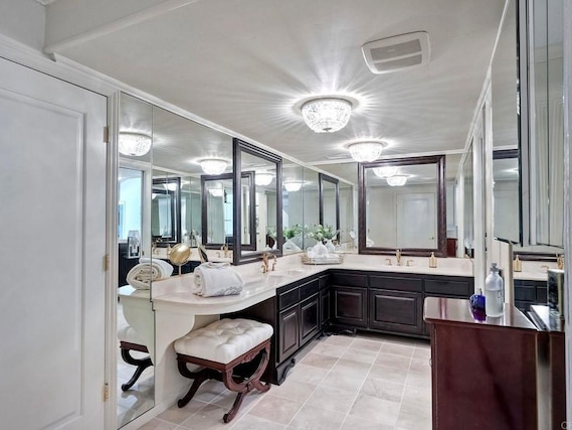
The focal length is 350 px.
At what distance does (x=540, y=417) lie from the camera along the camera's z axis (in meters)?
1.24

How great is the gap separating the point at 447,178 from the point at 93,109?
4019 millimetres

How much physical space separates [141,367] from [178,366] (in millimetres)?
353

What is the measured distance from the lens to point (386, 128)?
321 cm

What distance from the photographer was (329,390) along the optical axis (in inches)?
112

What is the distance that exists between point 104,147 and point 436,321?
1988mm

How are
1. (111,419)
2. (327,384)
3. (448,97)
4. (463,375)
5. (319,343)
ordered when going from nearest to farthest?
(463,375), (111,419), (448,97), (327,384), (319,343)

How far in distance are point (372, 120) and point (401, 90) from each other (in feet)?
2.09

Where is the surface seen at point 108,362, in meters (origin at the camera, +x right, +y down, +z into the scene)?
(-1.06, 0.87, 2.07)

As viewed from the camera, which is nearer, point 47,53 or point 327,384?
point 47,53

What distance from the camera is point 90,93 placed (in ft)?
6.54

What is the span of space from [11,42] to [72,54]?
0.25 metres

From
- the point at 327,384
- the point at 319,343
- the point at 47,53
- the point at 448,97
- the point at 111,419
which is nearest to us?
the point at 47,53

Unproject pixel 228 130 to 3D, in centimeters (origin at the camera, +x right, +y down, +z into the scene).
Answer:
(-52, -77, 320)

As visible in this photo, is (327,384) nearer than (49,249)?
No

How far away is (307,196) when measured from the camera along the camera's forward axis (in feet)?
16.1

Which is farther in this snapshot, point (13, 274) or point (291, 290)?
point (291, 290)

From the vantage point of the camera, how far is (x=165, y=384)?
258 centimetres

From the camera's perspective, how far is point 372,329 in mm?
4145

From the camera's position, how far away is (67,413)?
1836 mm

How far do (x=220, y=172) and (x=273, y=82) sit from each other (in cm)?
129

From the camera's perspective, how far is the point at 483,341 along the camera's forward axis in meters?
1.45

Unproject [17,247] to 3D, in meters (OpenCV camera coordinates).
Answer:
(-1.27, 0.15, 1.62)
